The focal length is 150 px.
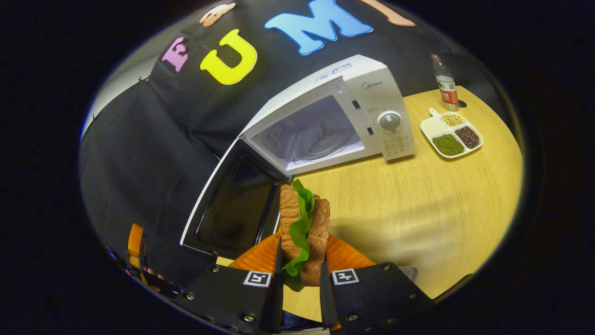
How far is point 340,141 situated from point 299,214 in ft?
1.147

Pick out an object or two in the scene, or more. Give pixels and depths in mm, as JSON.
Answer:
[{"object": "desk", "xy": [418, 204], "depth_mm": 212}, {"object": "sandwich", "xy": [304, 232], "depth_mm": 109}]

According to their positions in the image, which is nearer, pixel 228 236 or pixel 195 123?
pixel 228 236

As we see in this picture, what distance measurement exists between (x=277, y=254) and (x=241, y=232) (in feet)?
0.914

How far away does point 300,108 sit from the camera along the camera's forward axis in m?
0.276

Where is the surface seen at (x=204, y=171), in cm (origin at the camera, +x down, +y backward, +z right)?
(1.0, -100.1, -74.7)

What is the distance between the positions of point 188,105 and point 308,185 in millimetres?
917

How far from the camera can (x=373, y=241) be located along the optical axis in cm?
22.7

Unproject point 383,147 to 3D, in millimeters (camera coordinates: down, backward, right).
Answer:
(-57, -287, 186)

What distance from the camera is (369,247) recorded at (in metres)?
0.223

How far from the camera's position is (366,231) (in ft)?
0.822

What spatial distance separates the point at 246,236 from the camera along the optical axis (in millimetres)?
329

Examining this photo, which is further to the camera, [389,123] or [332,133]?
[332,133]

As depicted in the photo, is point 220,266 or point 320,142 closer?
point 220,266

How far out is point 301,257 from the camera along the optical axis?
90mm

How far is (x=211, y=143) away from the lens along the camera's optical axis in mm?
832

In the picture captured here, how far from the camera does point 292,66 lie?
46.3 centimetres

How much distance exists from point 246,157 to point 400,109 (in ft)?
1.296
